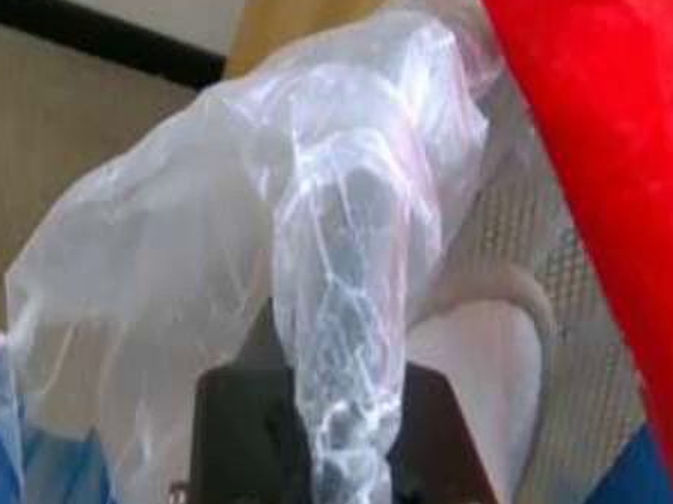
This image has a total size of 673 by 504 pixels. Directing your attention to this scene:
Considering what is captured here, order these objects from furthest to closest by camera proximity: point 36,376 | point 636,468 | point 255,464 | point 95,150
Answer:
point 95,150, point 636,468, point 36,376, point 255,464

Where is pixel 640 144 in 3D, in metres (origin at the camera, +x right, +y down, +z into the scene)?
(0.049, -0.013, 0.129)

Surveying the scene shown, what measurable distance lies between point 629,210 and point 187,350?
0.08 metres

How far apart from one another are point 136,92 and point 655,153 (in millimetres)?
1003

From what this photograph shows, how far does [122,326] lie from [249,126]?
0.137 feet

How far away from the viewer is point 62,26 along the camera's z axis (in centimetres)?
103.7

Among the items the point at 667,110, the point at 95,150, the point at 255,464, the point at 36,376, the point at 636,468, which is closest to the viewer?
the point at 255,464

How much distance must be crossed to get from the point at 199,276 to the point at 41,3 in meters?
1.00

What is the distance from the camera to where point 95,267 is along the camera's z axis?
143mm

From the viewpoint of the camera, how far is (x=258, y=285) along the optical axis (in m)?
0.13

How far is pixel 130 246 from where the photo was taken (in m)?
0.14

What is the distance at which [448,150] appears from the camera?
12.5 cm

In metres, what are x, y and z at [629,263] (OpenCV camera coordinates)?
(0.050, 0.002, 0.134)

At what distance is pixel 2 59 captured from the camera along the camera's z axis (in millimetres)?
961

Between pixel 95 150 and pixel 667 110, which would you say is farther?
pixel 95 150

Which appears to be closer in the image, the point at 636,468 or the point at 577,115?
the point at 577,115

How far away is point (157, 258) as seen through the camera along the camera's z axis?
0.14 m

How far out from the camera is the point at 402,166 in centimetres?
11.2

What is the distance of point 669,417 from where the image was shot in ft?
0.46

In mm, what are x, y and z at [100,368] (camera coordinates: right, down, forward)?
(-48, 18, 146)

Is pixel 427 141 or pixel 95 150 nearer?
pixel 427 141

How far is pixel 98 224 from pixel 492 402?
0.09 metres

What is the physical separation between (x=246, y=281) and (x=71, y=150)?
32.97 inches
